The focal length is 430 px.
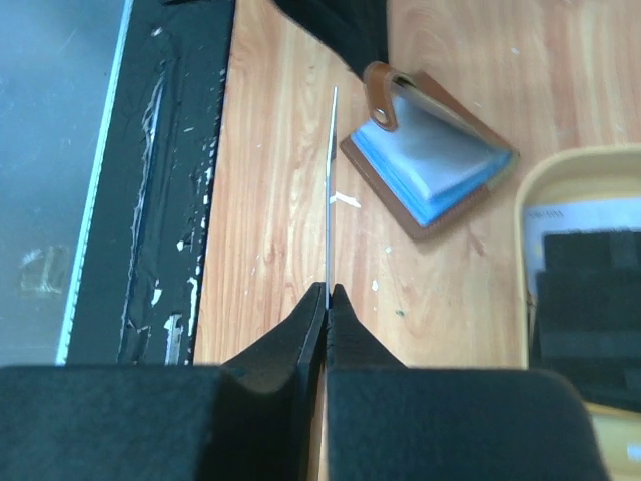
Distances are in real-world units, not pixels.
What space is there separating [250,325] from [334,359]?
0.804 ft

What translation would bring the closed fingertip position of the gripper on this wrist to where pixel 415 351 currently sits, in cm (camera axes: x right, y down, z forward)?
(5.9, 5.2, 12.5)

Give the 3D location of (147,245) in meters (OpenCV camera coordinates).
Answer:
(-0.144, 0.004, 0.369)

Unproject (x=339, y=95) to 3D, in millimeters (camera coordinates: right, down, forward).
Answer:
(15, -115, 341)

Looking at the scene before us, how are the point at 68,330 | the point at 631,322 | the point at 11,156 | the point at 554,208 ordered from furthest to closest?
the point at 11,156
the point at 68,330
the point at 554,208
the point at 631,322

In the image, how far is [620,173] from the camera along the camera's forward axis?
0.239 metres

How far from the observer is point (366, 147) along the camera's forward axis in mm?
300

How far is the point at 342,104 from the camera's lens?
13.31 inches

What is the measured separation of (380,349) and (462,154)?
0.198 m

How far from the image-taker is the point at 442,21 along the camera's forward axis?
325 millimetres

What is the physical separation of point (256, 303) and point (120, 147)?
20.6cm

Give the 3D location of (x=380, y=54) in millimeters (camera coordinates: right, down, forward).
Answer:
(34, -106, 242)

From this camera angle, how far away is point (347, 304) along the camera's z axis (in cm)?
12.2

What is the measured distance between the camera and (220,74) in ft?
1.275

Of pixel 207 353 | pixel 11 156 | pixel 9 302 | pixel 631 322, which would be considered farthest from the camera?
pixel 11 156

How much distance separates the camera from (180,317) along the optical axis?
0.345 metres

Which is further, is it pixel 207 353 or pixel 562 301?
pixel 207 353

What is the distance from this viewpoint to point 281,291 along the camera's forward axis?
0.317 metres

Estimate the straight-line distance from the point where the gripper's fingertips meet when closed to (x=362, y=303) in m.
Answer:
0.149

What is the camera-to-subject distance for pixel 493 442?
2.9cm

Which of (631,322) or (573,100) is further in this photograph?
(573,100)

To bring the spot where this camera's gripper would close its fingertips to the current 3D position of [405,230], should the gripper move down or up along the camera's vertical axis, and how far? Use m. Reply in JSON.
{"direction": "up", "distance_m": 0.025}

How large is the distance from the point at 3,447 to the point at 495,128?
1.018 ft

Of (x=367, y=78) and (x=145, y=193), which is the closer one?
(x=367, y=78)

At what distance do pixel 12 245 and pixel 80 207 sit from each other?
8.3 centimetres

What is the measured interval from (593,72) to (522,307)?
0.552ft

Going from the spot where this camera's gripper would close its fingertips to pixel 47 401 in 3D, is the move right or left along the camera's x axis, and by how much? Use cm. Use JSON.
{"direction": "left", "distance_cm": 2.3}
